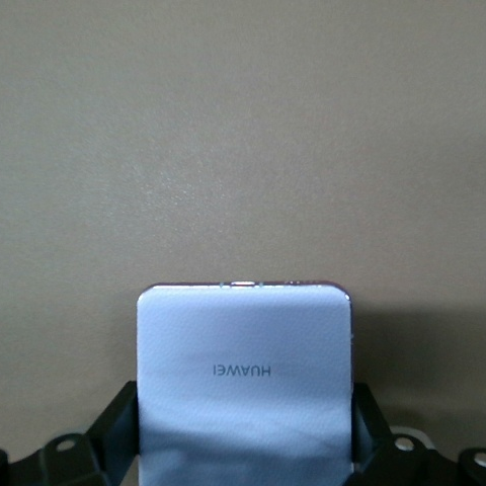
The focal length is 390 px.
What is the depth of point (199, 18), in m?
0.163
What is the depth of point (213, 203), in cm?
16.2
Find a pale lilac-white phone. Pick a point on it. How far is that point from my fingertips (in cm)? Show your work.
Where the fingertips would meet: pixel (246, 395), depth: about 16.4 cm
Pale lilac-white phone: pixel (244, 361), depth: about 12.9 cm
Ahead = object depth - fingertip depth = 12.9 - 16.4 = -3.5 cm
Right of the fingertips: about 0.1 cm
Down from the fingertips: about -2.4 cm
Straight-line distance = sqrt(ahead^2 + right^2 + down^2) = sqrt((-3.5)^2 + 0.1^2 + (-2.4)^2) = 4.2 cm
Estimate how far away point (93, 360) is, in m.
0.161
